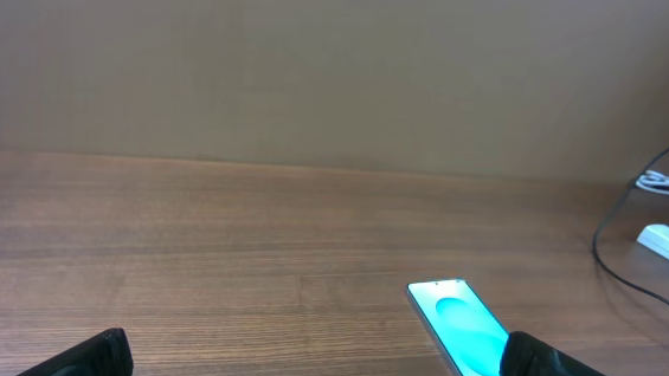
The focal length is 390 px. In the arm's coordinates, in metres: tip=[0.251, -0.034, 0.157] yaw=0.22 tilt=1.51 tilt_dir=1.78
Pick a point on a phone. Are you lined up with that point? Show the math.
Phone: pixel (463, 331)
Going straight down, the gripper lands: below the image
Error right in the image ≈ 0.149 m
Error up in the image ≈ 0.178 m
Image right, in the arm's axes = (cos(yaw), sin(yaw)) = (cos(0.22), sin(0.22)) = (0.976, 0.218)
Image up, in the arm's axes = (-sin(yaw), cos(yaw)) = (-0.218, 0.976)
Move = error right · image right + error up · image up = 0.149 · (0.976, 0.218) + 0.178 · (-0.218, 0.976) = (0.107, 0.206) m
Goal = tip + move = (0.251, -0.034) + (0.107, 0.206) = (0.358, 0.172) m
Distance to move = √(0.107² + 0.206²) = 0.232 m
Lined up (within 0.02 m)? 0.232 ≥ 0.02, so no
